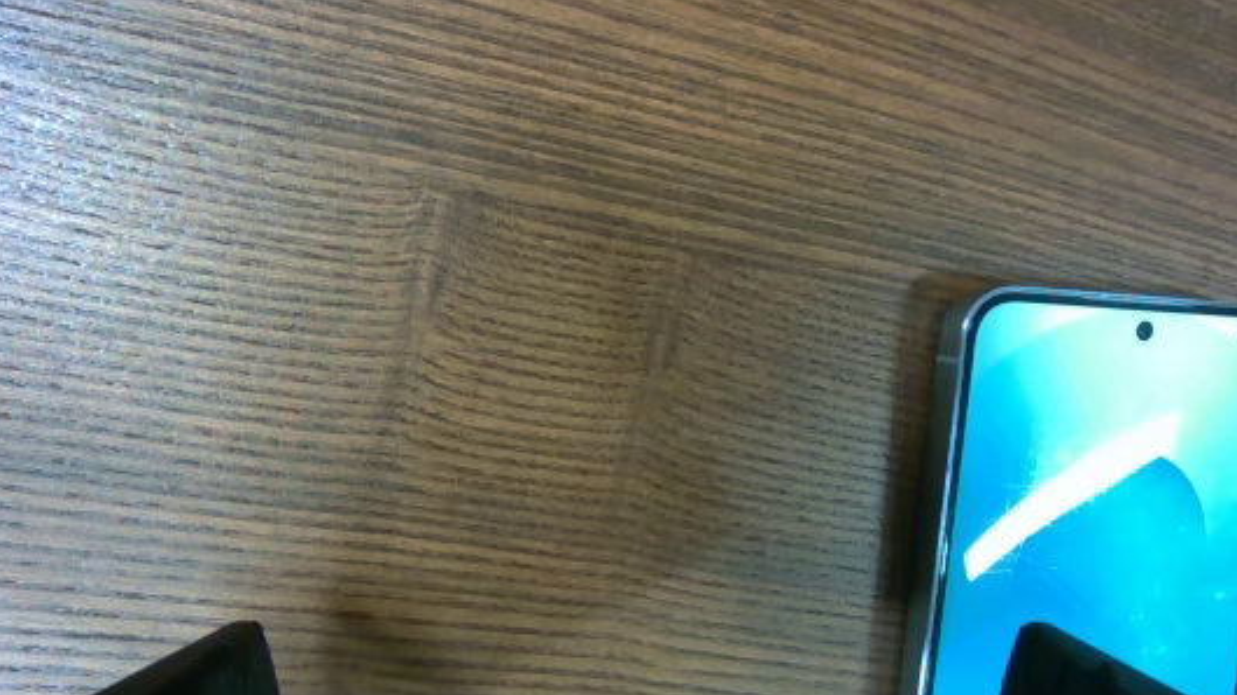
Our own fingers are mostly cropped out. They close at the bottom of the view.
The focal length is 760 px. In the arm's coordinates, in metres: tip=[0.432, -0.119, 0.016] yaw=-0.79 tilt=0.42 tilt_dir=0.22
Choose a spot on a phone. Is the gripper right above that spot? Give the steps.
Phone: at (1116, 395)
Where the gripper would land: (602, 589)
Offset right in the picture ~ 0.089 m
Offset up in the picture ~ 0.032 m
Picture right, in the arm's axes = (cos(yaw), sin(yaw)) = (cos(-0.79), sin(-0.79)) = (0.704, -0.710)
Picture up, in the arm's axes = (-sin(yaw), cos(yaw)) = (0.710, 0.704)
Move = offset right * picture right + offset up * picture up = 0.089 * (0.704, -0.710) + 0.032 * (0.710, 0.704) = (0.085, -0.041) m
New position = tip + move = (0.432, -0.119) + (0.085, -0.041) = (0.517, -0.160) m
Distance to move = sqrt(0.085**2 + (-0.041)**2) = 0.094 m
Lined up (within 0.02 m)? 0.094 >= 0.02, so no
